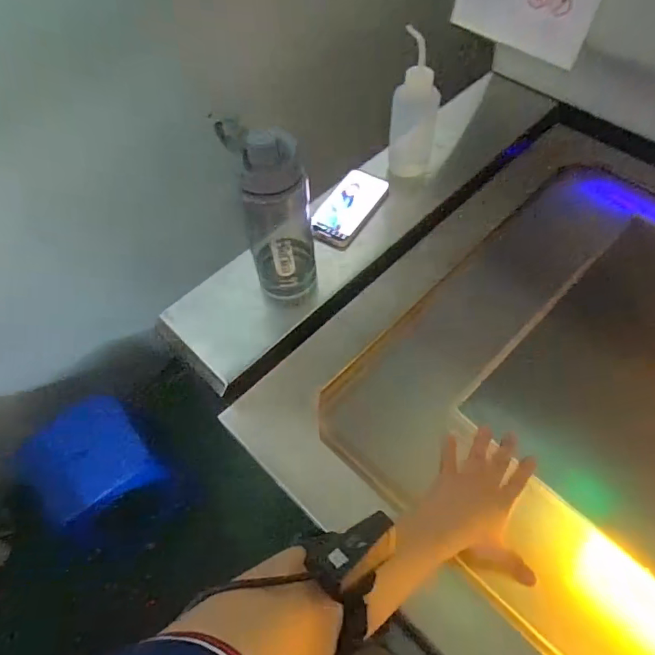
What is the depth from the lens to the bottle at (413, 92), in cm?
74.4
